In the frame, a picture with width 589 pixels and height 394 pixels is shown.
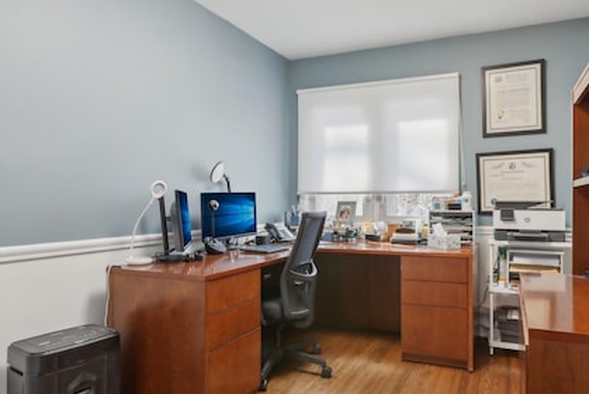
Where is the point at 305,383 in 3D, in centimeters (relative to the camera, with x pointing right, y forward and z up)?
(8, 246, -116)

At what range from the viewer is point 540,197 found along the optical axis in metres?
2.95

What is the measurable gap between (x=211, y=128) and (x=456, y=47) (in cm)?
212

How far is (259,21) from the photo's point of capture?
3.23 meters

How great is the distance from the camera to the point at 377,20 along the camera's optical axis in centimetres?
309

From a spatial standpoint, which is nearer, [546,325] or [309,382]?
[546,325]

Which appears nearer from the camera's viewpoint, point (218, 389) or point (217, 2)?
point (218, 389)

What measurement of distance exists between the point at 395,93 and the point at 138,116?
2103 millimetres

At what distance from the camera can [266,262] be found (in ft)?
7.77

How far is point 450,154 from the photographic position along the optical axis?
3277 mm

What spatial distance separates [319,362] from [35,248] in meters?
1.67

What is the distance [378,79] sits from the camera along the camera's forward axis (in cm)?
361

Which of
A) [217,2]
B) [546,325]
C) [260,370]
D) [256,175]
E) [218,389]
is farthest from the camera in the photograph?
[256,175]

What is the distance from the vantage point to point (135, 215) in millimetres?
2484

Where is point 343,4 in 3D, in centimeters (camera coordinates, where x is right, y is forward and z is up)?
(36, 288, 135)

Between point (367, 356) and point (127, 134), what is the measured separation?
2154 millimetres

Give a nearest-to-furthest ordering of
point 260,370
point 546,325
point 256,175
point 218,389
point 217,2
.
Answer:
point 546,325 → point 218,389 → point 260,370 → point 217,2 → point 256,175

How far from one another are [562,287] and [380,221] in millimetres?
2249

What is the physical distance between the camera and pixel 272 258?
2479 mm

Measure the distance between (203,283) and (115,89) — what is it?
49.1 inches

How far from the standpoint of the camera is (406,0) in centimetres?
277

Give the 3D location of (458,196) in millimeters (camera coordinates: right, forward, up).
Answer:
(1359, 3168, 6)

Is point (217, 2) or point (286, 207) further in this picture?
point (286, 207)
